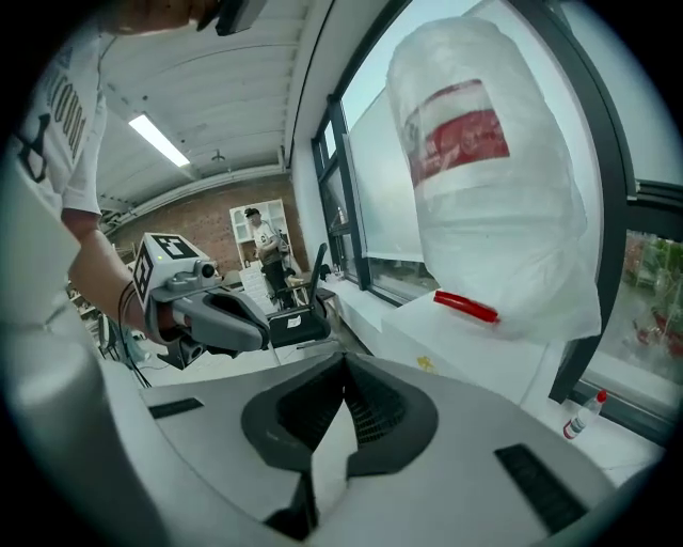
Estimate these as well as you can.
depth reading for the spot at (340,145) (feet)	4.5
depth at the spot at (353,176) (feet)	4.8
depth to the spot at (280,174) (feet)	9.5
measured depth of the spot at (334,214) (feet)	7.2
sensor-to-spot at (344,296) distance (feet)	5.5
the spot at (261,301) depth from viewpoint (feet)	8.8
